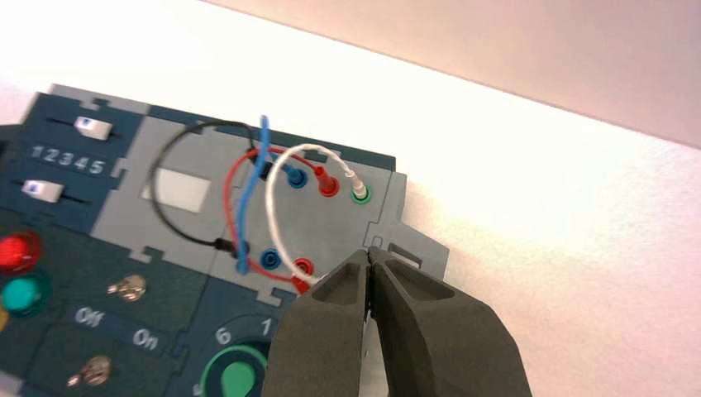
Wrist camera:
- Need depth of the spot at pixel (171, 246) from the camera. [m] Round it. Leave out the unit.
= 0.24
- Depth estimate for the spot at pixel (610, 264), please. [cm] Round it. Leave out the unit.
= 28
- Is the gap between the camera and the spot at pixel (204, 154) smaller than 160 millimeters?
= no
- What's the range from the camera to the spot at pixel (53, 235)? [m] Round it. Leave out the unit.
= 0.26
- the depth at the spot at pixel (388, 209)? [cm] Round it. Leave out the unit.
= 23
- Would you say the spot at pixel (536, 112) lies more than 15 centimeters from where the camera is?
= yes
